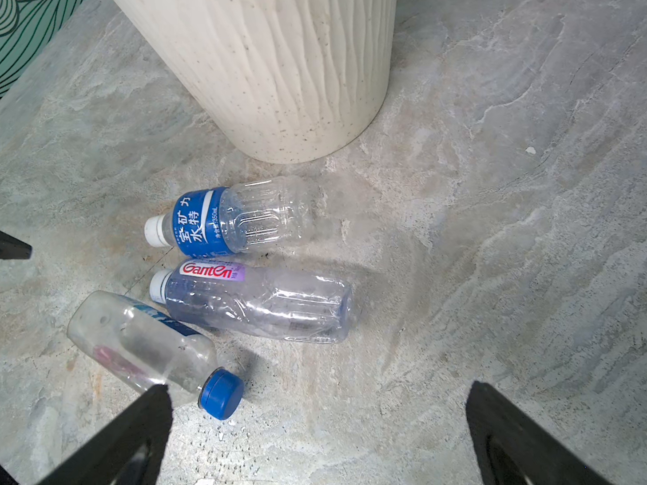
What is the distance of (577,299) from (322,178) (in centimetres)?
24.4

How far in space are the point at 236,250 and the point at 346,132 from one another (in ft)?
0.526

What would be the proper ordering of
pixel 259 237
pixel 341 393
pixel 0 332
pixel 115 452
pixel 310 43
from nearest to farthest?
pixel 115 452 → pixel 310 43 → pixel 341 393 → pixel 259 237 → pixel 0 332

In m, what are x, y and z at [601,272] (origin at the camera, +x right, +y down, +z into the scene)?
(0.225, 0.022, 0.250)

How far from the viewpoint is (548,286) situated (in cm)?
25.3

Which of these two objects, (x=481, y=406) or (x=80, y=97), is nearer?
(x=481, y=406)

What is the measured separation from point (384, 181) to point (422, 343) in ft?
0.493

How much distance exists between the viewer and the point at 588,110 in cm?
29.6

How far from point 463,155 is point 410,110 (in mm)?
78

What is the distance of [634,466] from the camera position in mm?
210

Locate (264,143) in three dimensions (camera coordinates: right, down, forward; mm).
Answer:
(-60, -96, 304)

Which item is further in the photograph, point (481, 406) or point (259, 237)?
point (259, 237)

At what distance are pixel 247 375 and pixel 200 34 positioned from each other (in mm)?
254

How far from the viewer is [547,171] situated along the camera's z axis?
0.932 ft

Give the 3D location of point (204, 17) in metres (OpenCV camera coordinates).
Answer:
(-0.074, -0.131, 0.178)

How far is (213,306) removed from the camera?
0.250 metres

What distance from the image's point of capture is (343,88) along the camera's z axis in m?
0.260

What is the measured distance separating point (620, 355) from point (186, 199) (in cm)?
36.6

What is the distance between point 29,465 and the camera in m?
0.284

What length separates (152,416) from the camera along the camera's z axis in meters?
0.087

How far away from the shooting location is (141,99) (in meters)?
0.427

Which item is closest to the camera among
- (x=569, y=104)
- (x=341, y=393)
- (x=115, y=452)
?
(x=115, y=452)

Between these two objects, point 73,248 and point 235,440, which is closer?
point 235,440
